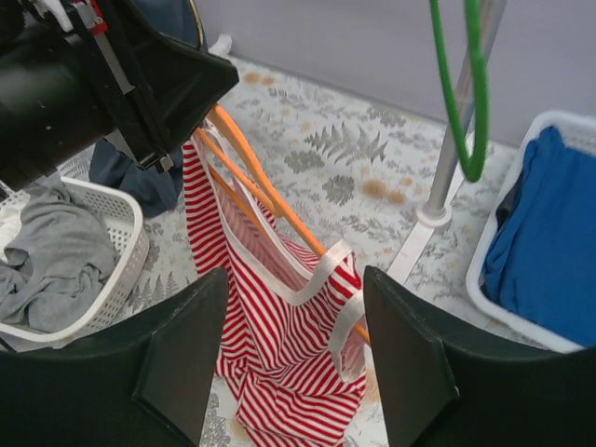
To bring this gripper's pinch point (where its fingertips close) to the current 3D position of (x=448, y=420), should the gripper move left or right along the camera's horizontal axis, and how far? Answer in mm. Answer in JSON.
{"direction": "right", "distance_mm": 29}

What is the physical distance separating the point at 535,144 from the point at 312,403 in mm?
455

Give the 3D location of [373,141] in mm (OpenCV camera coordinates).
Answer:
(141, -161, 681)

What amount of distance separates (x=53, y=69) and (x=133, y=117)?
37mm

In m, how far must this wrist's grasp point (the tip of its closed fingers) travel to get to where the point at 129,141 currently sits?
0.114

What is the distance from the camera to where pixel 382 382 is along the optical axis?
115 mm

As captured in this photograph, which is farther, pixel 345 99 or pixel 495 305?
pixel 345 99

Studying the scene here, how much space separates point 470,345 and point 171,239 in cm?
60.8

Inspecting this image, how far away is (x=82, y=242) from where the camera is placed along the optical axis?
0.561 m

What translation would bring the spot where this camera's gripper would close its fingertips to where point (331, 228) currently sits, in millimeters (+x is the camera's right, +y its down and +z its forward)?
(57, -17, 455)

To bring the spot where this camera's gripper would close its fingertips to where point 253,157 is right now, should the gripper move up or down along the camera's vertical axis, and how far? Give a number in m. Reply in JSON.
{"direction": "up", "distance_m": 0.067}

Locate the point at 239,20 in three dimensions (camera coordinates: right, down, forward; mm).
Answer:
(-126, -445, 781)

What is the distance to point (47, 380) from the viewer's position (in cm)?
4.7

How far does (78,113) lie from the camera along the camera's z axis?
169mm

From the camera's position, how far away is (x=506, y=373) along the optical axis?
0.047 m

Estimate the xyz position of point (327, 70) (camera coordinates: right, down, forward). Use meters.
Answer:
(0.060, -0.328, 0.759)

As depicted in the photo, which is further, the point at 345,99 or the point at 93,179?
the point at 345,99

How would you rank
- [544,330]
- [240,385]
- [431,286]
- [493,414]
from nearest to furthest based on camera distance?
[493,414], [544,330], [240,385], [431,286]

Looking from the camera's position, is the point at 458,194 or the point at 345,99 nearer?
the point at 458,194

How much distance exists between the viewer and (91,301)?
52.3cm

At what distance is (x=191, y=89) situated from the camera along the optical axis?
0.225 m

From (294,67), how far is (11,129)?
726 mm

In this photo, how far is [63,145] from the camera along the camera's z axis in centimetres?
17.2

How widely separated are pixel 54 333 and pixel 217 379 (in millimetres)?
222

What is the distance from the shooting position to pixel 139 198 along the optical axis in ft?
2.142

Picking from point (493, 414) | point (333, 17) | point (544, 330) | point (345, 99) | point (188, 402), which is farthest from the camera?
point (345, 99)

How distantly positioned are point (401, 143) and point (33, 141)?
0.607 m
